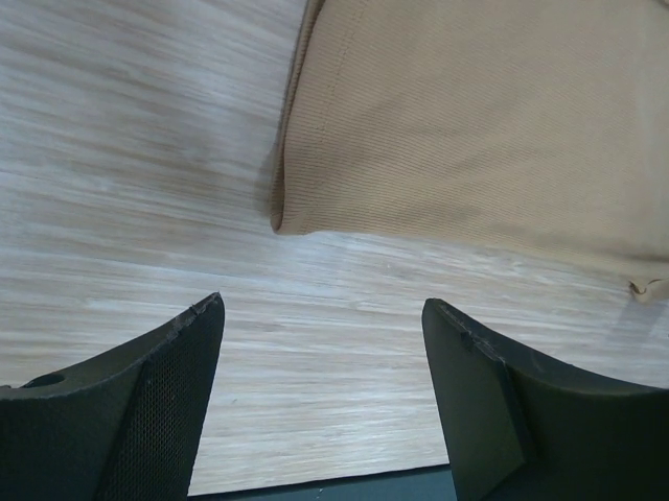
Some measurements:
### Does the ribbed tan cloth @ x=503, y=124 lie closer than 2 in to the tips of the claw?
[A] Yes
[B] No
B

